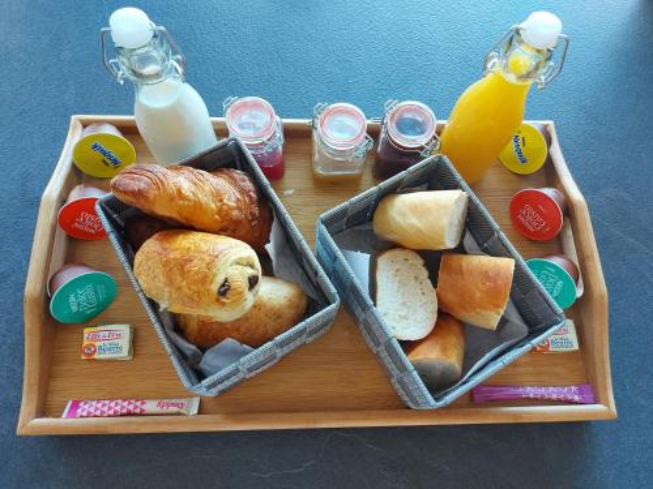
Length of the straight line joining the croissant seen at column 199, row 200 and the wooden tray seen at column 315, row 367? Report lengths in centimetres.
19.1 cm

How far away from the viewer does the glass bottle of milk seen at column 158, row 88 sit? Report lengths in centimetres.
60.9 cm

Checking: how far is the woven gray basket seen at column 297, row 245 from the white paper liner seen at column 474, row 335? Report lengths in centimetres.
18.2 cm

Say how far the bottle of orange juice seen at column 502, row 94 is from the glass bottle of milk seen at column 158, row 88. Report lengths in centimetres.
29.1 cm

Find the depth of the white paper liner seen at column 474, row 335. Report lengths in centimetres.
64.7 cm

